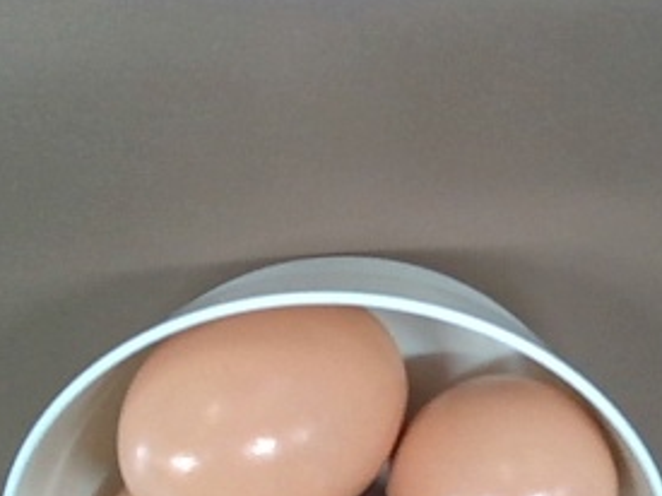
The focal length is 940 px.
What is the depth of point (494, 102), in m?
0.17
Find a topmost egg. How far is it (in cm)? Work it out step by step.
Position in the image: (261, 417)
Edge pixels: (119, 426), (400, 426)
Size in the image = 400 - 119 = 281 px
Physical size ≈ 4.8 cm
Distance from the camera = focal length · physical size / size in the image = 940 · 4.8 / 281 = 16.1 cm
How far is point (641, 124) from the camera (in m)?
0.17
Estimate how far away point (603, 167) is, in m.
0.18
